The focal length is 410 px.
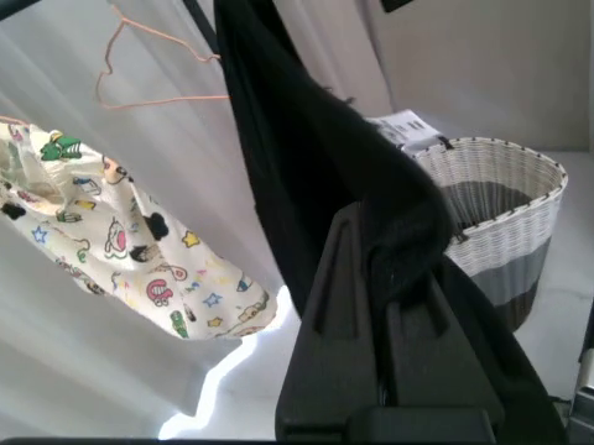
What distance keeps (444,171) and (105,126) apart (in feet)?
2.939

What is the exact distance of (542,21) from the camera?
119.6 cm

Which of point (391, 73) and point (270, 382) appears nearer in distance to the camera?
point (270, 382)

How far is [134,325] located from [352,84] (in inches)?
45.45

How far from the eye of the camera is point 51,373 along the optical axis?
3.635 ft

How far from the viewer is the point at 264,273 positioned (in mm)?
1522

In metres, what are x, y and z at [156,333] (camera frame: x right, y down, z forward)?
(-0.437, 0.348, 1.291)

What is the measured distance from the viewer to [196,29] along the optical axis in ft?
3.851

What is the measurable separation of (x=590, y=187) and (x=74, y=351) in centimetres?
163.9

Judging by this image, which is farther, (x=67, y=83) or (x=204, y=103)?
(x=204, y=103)

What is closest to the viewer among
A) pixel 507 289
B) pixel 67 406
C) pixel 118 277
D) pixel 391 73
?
pixel 118 277

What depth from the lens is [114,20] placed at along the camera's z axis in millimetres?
1057

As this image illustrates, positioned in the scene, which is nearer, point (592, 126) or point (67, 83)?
point (67, 83)

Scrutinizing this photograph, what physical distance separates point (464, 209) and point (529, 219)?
0.337m

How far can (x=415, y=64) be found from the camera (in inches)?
61.19

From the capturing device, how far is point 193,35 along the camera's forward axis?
1177 millimetres

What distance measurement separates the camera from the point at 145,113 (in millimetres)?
1145

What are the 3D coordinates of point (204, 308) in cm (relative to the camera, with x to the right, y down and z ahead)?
(-15.3, 14.4, 68.6)

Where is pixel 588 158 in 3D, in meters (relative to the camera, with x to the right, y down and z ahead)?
(1.015, -0.223, 1.317)

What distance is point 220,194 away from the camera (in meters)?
1.346

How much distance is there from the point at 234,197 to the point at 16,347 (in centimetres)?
71.2

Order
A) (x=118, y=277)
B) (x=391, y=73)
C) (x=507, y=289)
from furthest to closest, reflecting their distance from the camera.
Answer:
(x=391, y=73)
(x=507, y=289)
(x=118, y=277)

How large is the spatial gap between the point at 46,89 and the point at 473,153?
1.037m
